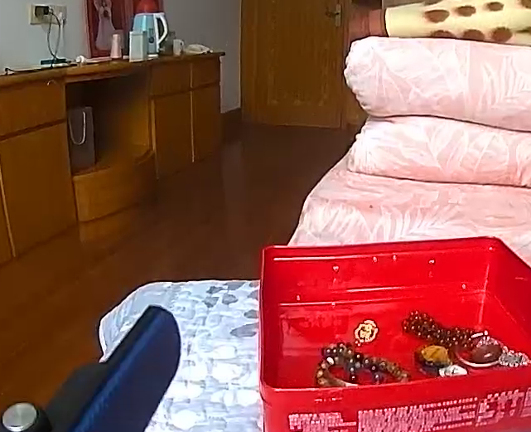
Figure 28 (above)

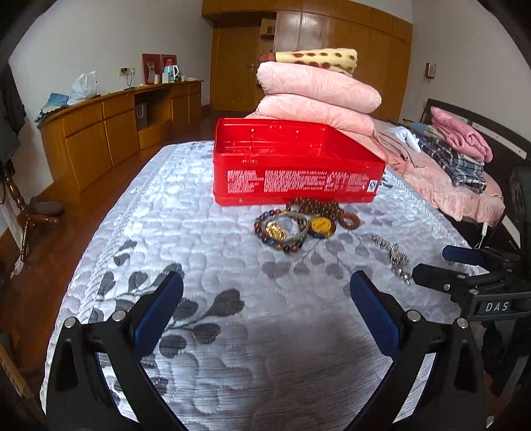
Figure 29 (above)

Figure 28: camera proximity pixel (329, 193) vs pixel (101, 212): Pixel (329, 193)
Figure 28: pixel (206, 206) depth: 2.31 m
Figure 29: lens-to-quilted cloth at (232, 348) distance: 0.12 m
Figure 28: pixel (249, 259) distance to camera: 1.80 m
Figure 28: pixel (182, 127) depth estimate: 2.71 m
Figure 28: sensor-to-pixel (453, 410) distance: 0.30 m
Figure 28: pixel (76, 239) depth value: 1.93 m
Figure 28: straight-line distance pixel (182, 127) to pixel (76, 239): 1.00 m
